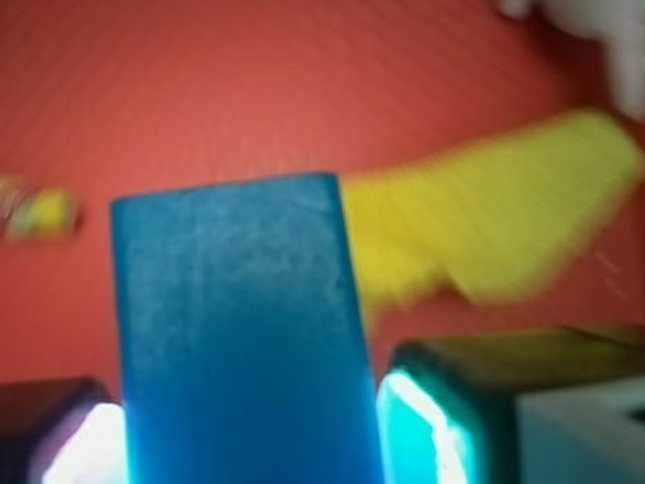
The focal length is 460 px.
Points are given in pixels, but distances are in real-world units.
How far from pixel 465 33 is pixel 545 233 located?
84 millimetres

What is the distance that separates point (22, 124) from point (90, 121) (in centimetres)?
2.8

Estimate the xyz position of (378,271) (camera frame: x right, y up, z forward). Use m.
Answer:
(0.020, -0.011, 0.168)

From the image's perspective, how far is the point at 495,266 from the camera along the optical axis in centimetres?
17.6

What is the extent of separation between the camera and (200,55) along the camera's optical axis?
0.574 feet

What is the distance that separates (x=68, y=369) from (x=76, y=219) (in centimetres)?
6.0

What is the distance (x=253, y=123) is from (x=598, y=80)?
0.465ft

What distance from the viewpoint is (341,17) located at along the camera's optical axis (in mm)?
182

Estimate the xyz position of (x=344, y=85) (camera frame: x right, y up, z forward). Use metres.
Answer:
(0.009, 0.061, 0.181)

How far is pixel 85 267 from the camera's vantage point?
0.167 meters

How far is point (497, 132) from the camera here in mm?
186

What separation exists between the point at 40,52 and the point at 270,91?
9.6 cm

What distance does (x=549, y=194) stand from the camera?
18.0 cm

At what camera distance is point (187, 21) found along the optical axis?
0.175 m

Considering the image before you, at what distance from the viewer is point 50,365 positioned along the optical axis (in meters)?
0.164

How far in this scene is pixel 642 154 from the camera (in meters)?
0.184

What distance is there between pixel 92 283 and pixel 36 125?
0.068m

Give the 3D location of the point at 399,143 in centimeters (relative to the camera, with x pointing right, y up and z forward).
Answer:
(3.0, 3.8, 18.2)
